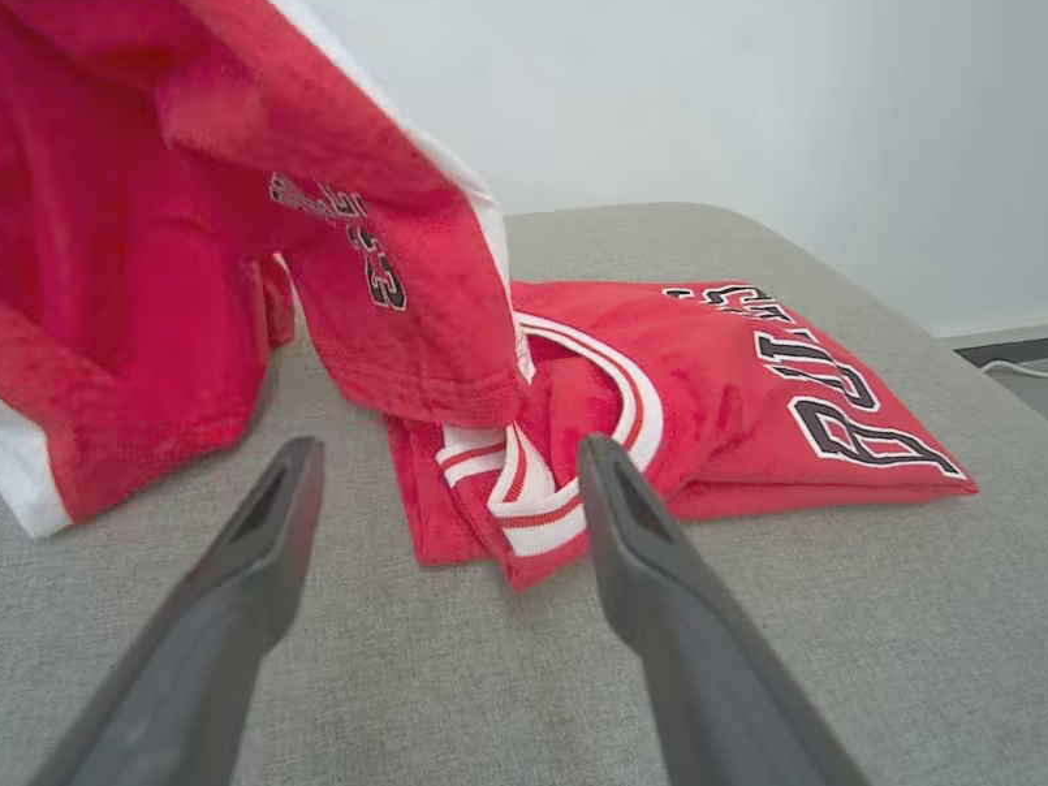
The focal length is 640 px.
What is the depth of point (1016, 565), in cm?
22.4
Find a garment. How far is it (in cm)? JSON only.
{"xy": [758, 423], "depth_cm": 22.3}
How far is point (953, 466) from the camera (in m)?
0.237
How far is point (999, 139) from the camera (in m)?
0.694
